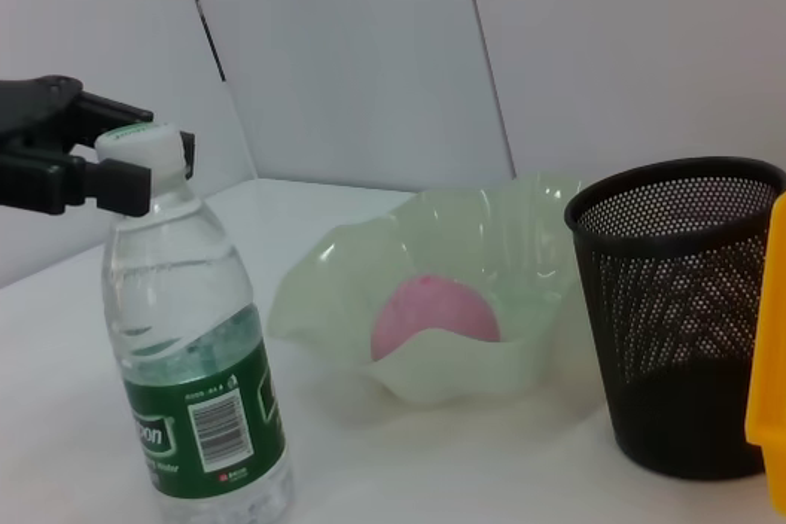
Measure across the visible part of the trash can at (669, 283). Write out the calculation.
Real size ≈ 12.8 cm
Edges: (652, 469), (681, 159)
Size in pixels = √((681 - 652)² + (469 - 159)²) = 311 px
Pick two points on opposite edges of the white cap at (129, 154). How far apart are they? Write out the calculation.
Real size ≈ 3.1 cm
Edges: (97, 154), (183, 154)
Size in pixels = 183 - 97 = 86 px
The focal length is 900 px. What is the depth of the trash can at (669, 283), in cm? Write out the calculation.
Depth = focal length · real size / size in pixels = 900 · 12.8 / 311 = 37.0 cm
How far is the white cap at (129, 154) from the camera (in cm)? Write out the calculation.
Depth = focal length · real size / size in pixels = 900 · 3.1 / 86 = 32.4 cm
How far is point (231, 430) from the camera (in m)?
0.366
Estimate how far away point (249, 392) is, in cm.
36.8
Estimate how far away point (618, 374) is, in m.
0.358
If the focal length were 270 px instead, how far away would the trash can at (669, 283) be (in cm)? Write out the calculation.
Depth = focal length · real size / size in pixels = 270 · 12.8 / 311 = 11.1 cm
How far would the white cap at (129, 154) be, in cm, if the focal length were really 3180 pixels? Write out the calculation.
Depth = focal length · real size / size in pixels = 3180 · 3.1 / 86 = 114.6 cm
